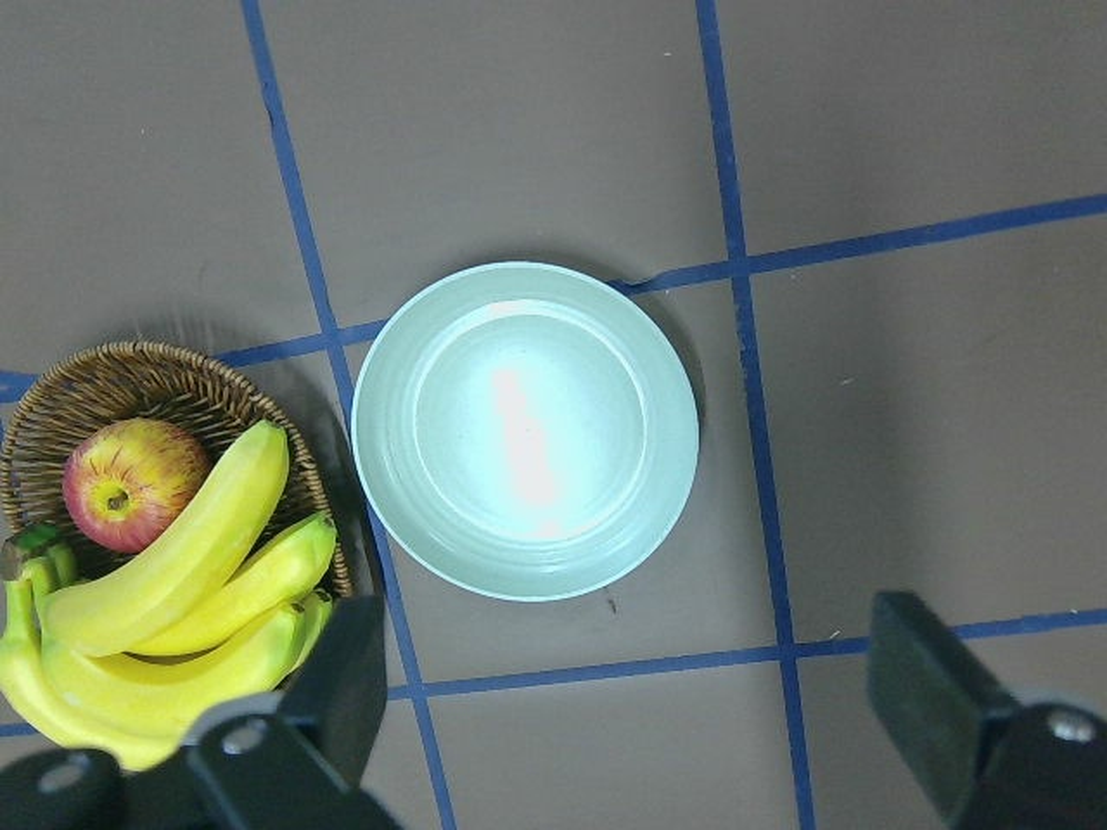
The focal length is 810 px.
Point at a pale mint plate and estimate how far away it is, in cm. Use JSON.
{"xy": [524, 427], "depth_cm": 47.0}
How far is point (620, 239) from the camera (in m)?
0.445
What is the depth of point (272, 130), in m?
0.448
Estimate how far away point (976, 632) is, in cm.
48.1
